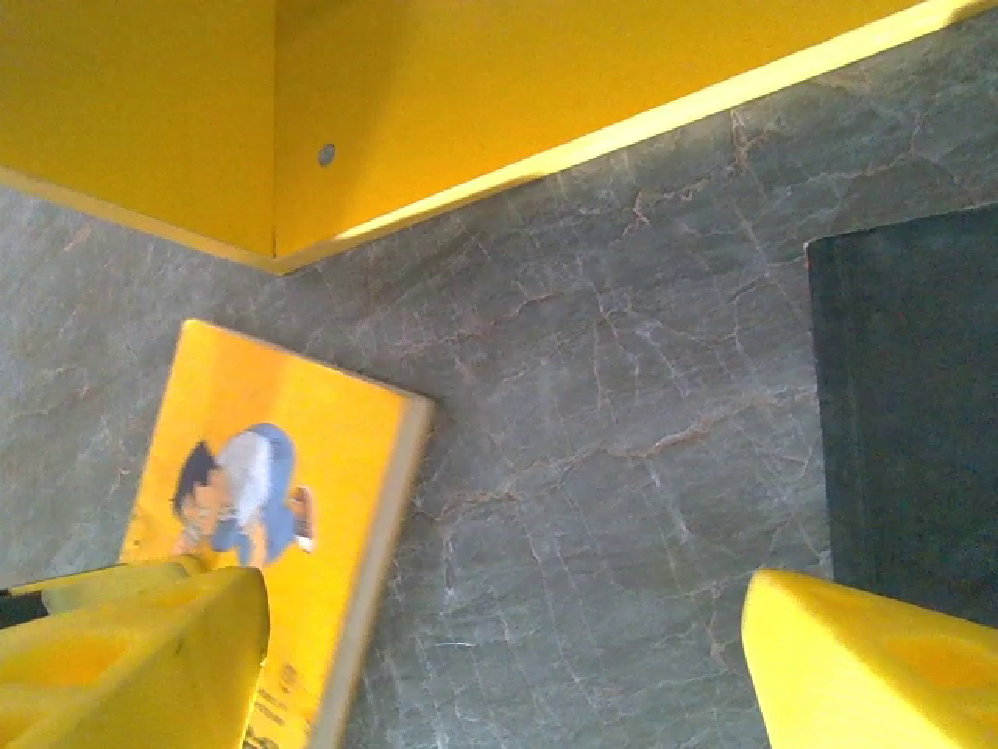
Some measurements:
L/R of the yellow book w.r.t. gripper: left
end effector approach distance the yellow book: 4.8 inches
